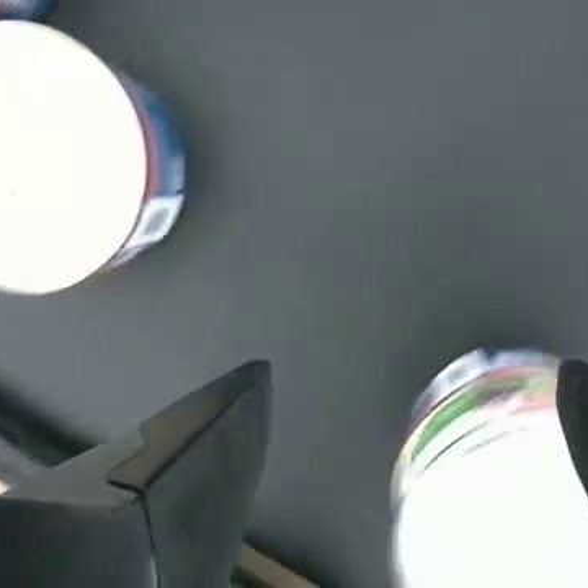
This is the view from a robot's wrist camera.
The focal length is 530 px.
Question: Measure the gap from the fingertips to the can at (41,170). [metres] A rough figure will do.
Answer: 0.15 m.

